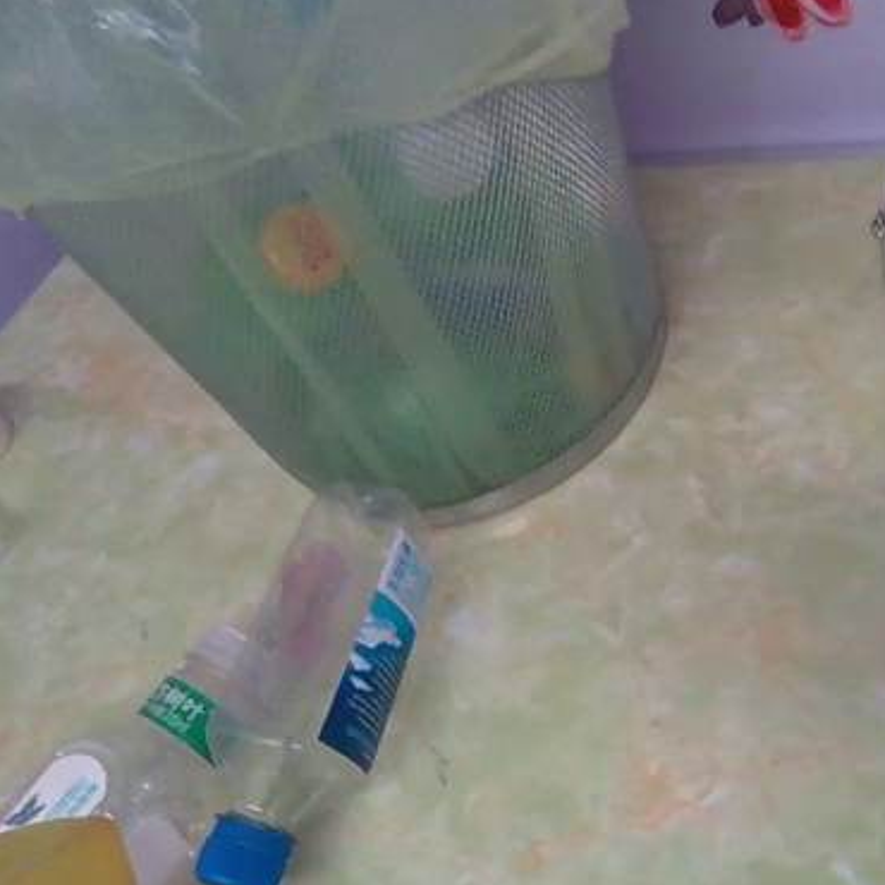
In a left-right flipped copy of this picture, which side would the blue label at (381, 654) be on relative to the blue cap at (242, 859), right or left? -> Left
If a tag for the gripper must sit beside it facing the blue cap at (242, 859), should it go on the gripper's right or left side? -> Left
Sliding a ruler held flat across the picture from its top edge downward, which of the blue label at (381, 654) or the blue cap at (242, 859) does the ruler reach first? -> The blue label
